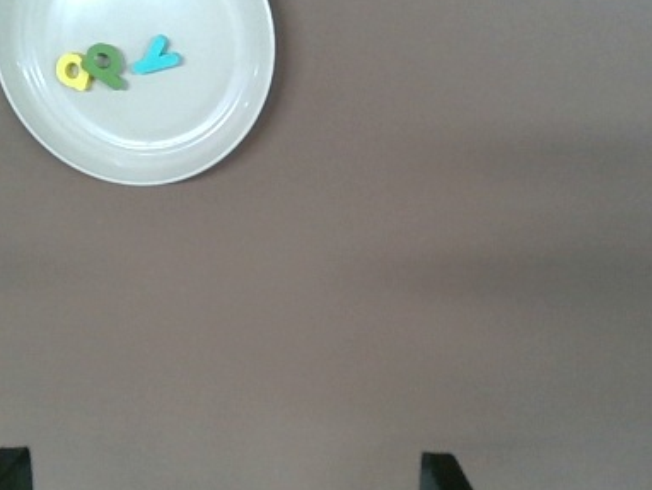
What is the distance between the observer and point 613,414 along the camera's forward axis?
58.2 centimetres

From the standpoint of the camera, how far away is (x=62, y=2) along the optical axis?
1.468 feet

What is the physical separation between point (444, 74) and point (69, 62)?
271 millimetres

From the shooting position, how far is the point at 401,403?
1.892ft

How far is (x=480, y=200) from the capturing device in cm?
51.3

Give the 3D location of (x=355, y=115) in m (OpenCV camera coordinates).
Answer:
(0.021, -0.096, 0.488)

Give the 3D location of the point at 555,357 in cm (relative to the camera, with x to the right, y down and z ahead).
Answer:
(18.8, 9.3, 56.2)

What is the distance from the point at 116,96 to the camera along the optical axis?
1.554 feet

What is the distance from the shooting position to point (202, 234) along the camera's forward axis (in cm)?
52.0

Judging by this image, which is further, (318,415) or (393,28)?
(318,415)

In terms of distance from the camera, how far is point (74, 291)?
53.6 cm

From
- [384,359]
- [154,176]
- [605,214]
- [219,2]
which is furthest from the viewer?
[384,359]

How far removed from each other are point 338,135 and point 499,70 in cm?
12.3

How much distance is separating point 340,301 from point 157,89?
0.22m

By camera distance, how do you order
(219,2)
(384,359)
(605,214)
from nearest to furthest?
(219,2)
(605,214)
(384,359)

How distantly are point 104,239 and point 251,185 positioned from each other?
0.13 meters

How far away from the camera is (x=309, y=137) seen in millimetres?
493

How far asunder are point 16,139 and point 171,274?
0.16 metres

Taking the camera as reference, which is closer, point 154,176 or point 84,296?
point 154,176

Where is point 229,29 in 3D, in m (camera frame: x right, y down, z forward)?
(-0.068, -0.152, 0.457)

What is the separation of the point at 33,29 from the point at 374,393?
39.4 centimetres

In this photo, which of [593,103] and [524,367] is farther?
[524,367]

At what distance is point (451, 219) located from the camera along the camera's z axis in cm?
51.8
